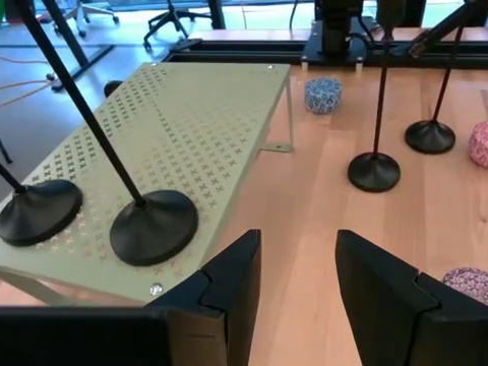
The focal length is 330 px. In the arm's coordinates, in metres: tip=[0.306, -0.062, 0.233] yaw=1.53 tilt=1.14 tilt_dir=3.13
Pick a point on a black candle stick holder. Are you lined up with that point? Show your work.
Black candle stick holder: at (155, 225)
Spot straight below the gripper: below the image
Gap right in the image ≈ -0.101 m
Gap up in the image ≈ 0.088 m
Image right, in the arm's axes = (cos(yaw), sin(yaw)) = (cos(1.53), sin(1.53)) = (0.041, 0.999)
Image up, in the arm's axes = (-sin(yaw), cos(yaw)) = (-0.999, 0.041)
Move = gap right * image right + gap up * image up = -0.101 * (0.041, 0.999) + 0.088 * (-0.999, 0.041) = (-0.092, -0.097) m
Goal = tip + move = (0.306, -0.062) + (-0.092, -0.097) = (0.214, -0.159) m
Distance to move = sqrt((-0.092)^2 + (-0.097)^2) = 0.134 m
Lined up (within 0.02 m)? 0.134 >= 0.02, so no
